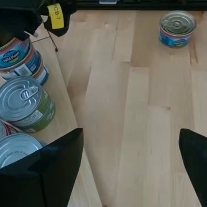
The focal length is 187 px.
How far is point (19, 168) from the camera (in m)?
0.06
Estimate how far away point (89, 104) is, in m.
0.41
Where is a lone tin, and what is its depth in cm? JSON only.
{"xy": [177, 29], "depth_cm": 43.1}
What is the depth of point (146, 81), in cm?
42.3
